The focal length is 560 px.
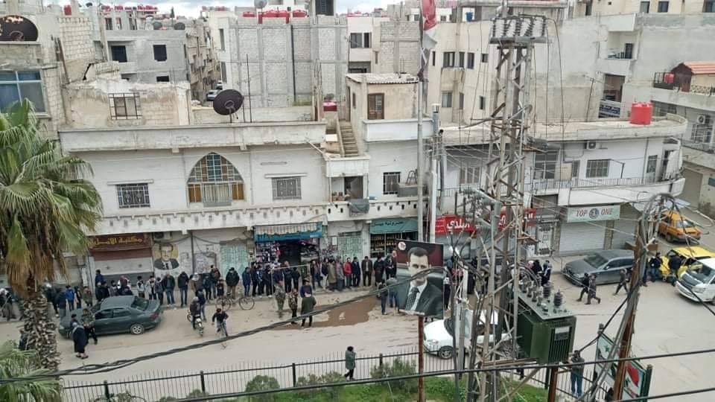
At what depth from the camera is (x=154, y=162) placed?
71.3 ft

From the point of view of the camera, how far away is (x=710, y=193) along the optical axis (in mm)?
29688

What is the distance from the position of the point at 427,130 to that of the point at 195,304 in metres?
11.2

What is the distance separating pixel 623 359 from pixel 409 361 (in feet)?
32.5

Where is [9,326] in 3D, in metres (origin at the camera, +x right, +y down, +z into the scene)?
(-12.35, 4.45, 19.84)

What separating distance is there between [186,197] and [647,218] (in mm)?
18094

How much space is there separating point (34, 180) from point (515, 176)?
33.3ft

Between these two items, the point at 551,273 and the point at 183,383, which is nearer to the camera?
the point at 183,383

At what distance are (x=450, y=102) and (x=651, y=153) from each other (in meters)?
13.8

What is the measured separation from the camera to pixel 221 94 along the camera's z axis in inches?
921

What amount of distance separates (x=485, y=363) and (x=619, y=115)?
25917mm

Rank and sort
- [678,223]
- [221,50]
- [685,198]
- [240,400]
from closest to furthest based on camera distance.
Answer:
[240,400] < [678,223] < [685,198] < [221,50]

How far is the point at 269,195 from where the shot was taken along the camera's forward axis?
23.0 metres

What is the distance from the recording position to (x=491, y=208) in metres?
10.2

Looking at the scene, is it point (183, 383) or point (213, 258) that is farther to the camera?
point (213, 258)

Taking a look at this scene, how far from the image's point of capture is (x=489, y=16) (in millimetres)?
36500

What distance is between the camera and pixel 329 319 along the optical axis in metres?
20.2

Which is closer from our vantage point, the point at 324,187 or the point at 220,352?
the point at 220,352

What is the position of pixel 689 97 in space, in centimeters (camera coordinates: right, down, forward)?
(1684, -524, 2839)

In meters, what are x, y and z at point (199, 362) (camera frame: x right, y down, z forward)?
(-4.85, 4.94, 17.14)

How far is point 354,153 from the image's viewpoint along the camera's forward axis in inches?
938

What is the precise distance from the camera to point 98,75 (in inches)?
976

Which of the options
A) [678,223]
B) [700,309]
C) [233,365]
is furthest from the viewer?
[678,223]
